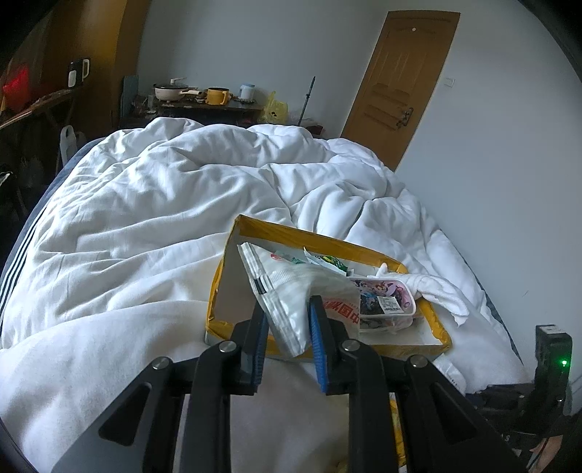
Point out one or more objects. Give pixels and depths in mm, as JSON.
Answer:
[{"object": "shallow yellow-taped cardboard box", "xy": [329, 241], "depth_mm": 338}]

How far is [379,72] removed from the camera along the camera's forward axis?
1.658m

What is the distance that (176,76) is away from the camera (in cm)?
148.0

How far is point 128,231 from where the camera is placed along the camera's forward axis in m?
0.259

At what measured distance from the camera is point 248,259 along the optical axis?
0.126m

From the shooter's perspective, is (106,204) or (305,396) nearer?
(305,396)

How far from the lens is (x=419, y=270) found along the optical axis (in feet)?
1.273

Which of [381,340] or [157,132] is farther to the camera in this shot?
[157,132]

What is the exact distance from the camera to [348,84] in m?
1.957

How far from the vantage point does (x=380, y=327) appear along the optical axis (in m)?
0.231

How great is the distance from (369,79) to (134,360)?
2.695 meters

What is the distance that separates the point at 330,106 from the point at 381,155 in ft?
2.861

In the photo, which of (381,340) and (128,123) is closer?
(381,340)

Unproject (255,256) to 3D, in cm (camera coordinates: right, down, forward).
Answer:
(-2.0, 0.7, 12.7)

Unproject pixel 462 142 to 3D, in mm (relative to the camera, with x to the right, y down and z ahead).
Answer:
(1133, -671, 1036)

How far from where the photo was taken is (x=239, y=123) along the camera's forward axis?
1624 millimetres

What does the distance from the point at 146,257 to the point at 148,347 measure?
0.522 ft

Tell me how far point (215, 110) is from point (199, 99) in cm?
16.8
